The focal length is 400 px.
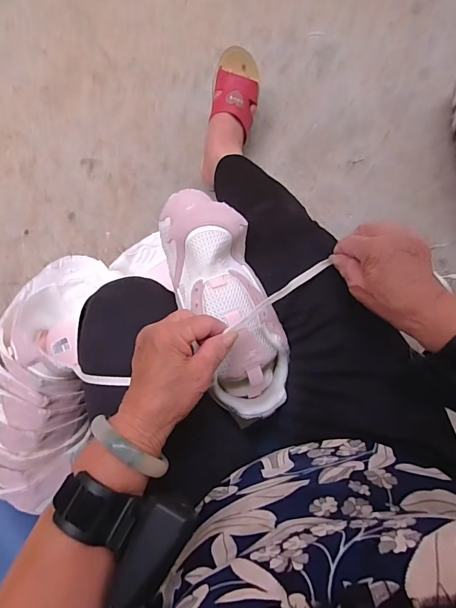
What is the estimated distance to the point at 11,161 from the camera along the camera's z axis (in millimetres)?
825

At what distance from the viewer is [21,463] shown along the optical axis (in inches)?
20.77

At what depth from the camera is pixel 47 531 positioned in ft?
0.872

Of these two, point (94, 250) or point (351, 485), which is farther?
point (94, 250)

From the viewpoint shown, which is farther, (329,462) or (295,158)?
(295,158)

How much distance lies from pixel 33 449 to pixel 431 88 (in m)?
0.977

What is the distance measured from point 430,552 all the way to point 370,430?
0.157 m

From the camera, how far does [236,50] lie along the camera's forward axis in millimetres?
723

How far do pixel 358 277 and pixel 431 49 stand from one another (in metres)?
0.751

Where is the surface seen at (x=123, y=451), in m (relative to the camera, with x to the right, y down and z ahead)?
(-0.073, 0.103, 0.280)

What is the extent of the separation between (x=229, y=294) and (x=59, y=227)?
1.787 feet

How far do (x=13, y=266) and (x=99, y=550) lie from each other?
0.678 meters

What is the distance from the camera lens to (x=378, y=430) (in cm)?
37.6

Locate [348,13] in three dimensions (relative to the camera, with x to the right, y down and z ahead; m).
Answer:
(0.255, -0.615, 0.848)

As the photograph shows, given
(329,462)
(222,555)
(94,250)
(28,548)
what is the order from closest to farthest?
(28,548) < (222,555) < (329,462) < (94,250)

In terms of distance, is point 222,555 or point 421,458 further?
point 421,458

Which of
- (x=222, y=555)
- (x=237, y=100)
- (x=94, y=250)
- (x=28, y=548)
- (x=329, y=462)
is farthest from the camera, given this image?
(x=94, y=250)

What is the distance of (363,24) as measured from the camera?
84.7 cm

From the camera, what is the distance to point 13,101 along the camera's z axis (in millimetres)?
835

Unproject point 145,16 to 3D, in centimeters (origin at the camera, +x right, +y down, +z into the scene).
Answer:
(-17.4, -61.0, 85.0)

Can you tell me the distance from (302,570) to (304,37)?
0.949m

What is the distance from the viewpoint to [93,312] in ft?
1.422

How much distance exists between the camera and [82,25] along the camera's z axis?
2.798 ft
